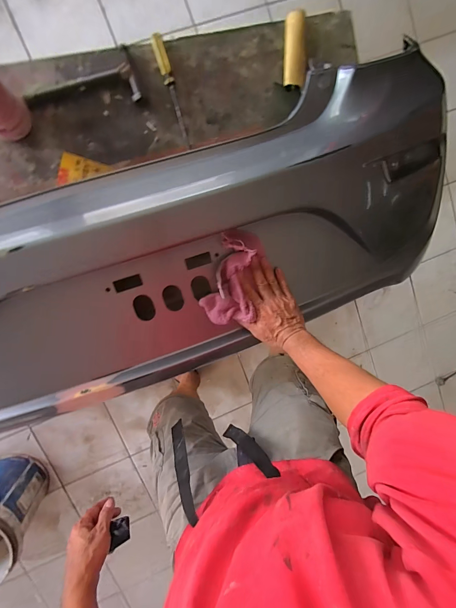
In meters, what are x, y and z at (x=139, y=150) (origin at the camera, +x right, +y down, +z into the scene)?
(-0.176, -0.306, 0.585)

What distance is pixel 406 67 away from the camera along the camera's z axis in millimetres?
608

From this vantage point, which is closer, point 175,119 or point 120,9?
point 175,119

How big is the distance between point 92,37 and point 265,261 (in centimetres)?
115.3

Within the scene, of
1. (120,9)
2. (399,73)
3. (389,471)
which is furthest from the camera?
(120,9)

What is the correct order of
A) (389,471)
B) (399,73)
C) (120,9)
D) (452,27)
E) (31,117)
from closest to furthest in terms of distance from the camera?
(389,471) → (31,117) → (399,73) → (120,9) → (452,27)

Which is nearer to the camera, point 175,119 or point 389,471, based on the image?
point 389,471

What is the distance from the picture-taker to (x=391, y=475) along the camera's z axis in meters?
0.27

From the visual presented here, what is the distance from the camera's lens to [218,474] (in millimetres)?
553

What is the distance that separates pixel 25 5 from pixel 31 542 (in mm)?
2076

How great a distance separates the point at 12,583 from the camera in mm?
1259

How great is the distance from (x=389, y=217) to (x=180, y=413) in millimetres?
762

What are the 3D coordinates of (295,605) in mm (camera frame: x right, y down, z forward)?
(46, 204, 198)

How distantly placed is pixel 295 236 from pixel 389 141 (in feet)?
1.27

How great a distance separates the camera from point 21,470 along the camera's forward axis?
1119 millimetres

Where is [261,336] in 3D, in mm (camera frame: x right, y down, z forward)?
(66, 63, 572)

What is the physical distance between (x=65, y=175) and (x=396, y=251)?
0.81m

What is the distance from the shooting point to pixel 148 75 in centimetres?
55.3

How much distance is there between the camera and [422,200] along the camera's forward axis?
74.6 cm

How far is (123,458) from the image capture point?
1.25 meters

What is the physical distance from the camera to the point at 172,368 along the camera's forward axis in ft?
1.99

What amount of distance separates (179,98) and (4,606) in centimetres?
203.4

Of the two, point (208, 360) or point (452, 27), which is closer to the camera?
point (208, 360)
